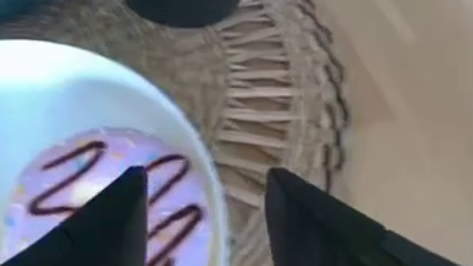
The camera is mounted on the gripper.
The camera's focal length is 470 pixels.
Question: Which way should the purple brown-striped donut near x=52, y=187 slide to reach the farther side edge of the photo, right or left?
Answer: right

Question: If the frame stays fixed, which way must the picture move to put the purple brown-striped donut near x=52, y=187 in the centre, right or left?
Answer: right

